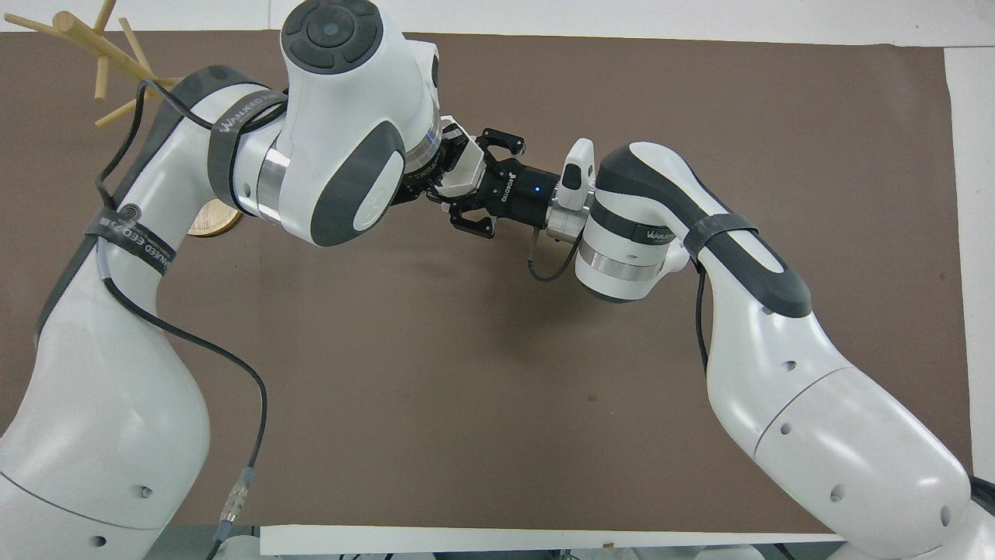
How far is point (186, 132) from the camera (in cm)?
38.9
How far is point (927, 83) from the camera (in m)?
0.880
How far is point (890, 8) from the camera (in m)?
0.901
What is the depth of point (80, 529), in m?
0.298
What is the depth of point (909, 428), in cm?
36.5
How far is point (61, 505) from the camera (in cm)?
29.5
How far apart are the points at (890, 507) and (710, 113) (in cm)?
68.9
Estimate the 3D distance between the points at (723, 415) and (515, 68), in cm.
65.8
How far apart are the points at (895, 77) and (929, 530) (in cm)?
82.9
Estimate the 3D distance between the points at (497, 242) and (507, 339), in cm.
15.7
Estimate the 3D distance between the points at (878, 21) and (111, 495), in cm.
118.9
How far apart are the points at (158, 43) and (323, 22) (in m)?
0.727
